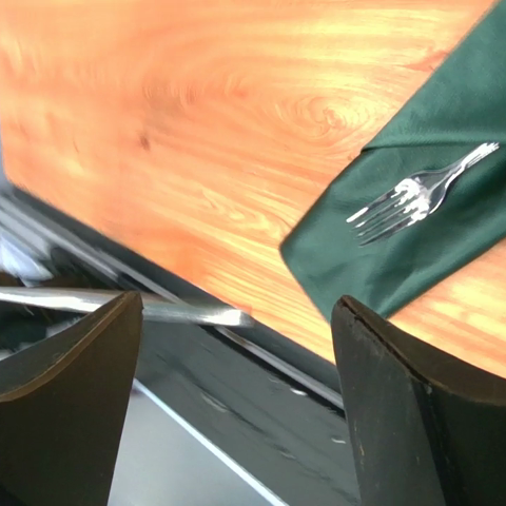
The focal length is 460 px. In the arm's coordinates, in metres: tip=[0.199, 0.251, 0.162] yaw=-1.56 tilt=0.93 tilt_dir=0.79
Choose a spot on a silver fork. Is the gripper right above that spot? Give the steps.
Silver fork: pixel (411, 200)
Spot straight below the gripper: (411, 230)
Error right in the picture ≈ -0.003 m
Error up in the picture ≈ 0.016 m
Picture right, in the arm's axes = (cos(yaw), sin(yaw)) = (cos(-1.56), sin(-1.56)) = (0.011, -1.000)
Picture up, in the arm's axes = (-sin(yaw), cos(yaw)) = (1.000, 0.011)
Move = error right × picture right + error up × picture up = -0.003 × (0.011, -1.000) + 0.016 × (1.000, 0.011) = (0.016, 0.003) m
Goal = tip + move = (0.199, 0.251) + (0.016, 0.003) = (0.215, 0.254) m
Distance to move = √(0.016² + 0.003²) = 0.016 m
Lined up (within 0.02 m)? 0.016 < 0.02, so yes
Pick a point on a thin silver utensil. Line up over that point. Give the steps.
Thin silver utensil: pixel (71, 299)
Spot straight below the gripper: (411, 230)
Error right in the picture ≈ -0.354 m
Error up in the picture ≈ -0.127 m
Picture right, in the arm's axes = (cos(yaw), sin(yaw)) = (cos(-1.56), sin(-1.56)) = (0.011, -1.000)
Picture up, in the arm's axes = (-sin(yaw), cos(yaw)) = (1.000, 0.011)
Move = error right × picture right + error up × picture up = -0.354 × (0.011, -1.000) + (-0.127) × (1.000, 0.011) = (-0.131, 0.353) m
Goal = tip + move = (0.199, 0.251) + (-0.131, 0.353) = (0.068, 0.604) m
Distance to move = √((-0.131)² + 0.353²) = 0.377 m
Lined up to begin with (within 0.02 m)? 0.377 ≥ 0.02, so no
